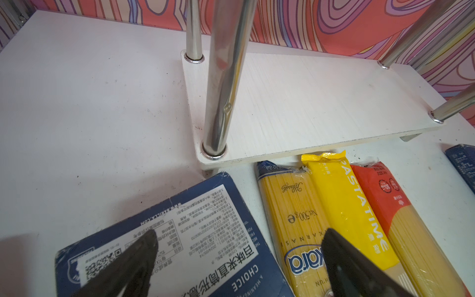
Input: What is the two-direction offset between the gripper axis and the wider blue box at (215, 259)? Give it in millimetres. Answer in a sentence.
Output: To line the gripper up with the wider blue box at (215, 259) in its own frame, it should move 19mm to the left and 49mm down.
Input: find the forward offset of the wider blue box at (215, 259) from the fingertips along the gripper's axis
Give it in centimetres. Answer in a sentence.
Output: Along the tool axis, the wider blue box at (215, 259) sits beyond the tool tip by 1.9cm.
